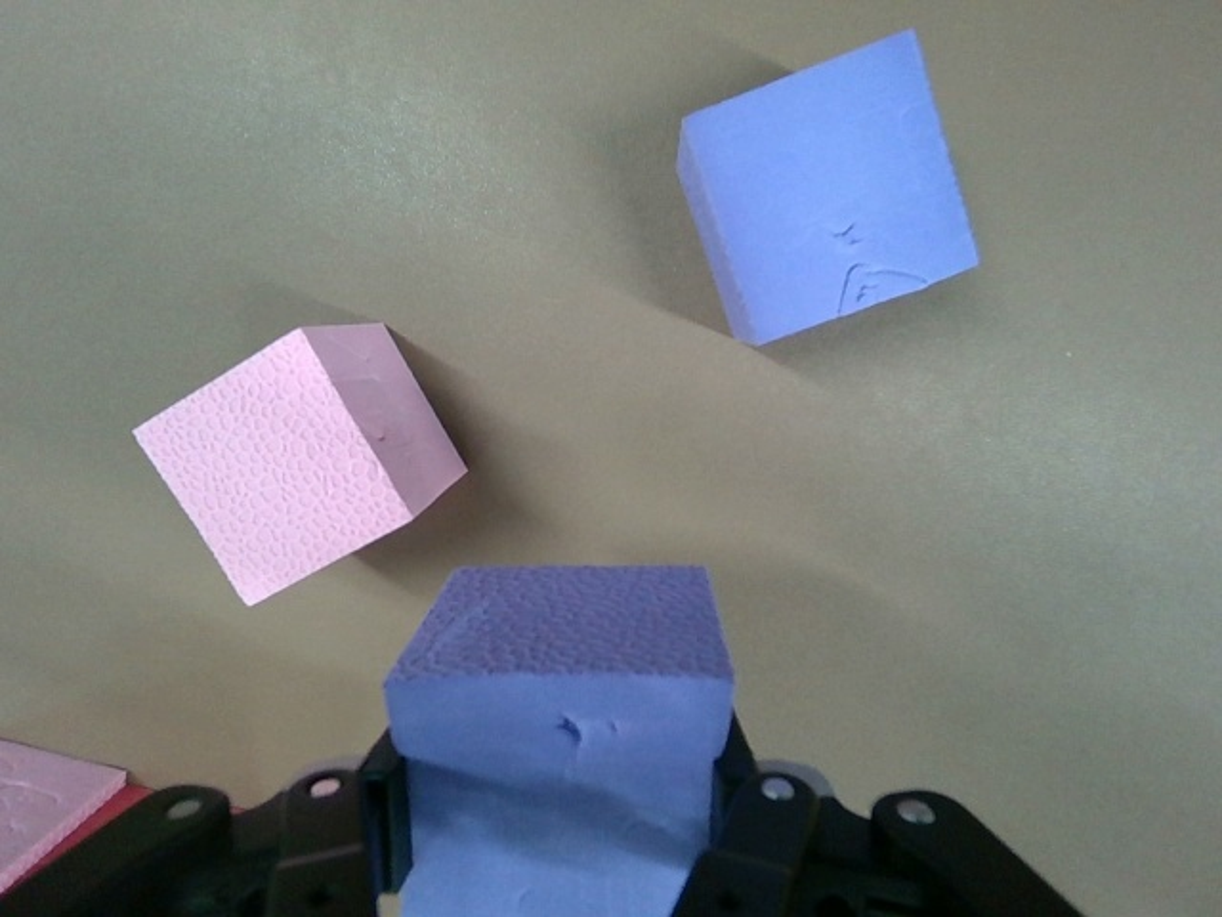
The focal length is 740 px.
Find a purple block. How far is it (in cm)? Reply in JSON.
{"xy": [560, 728], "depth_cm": 12.3}
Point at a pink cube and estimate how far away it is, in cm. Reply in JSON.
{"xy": [296, 461], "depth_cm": 20.6}
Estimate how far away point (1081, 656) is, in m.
0.269
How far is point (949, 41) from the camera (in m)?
0.231
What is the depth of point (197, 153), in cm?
25.2
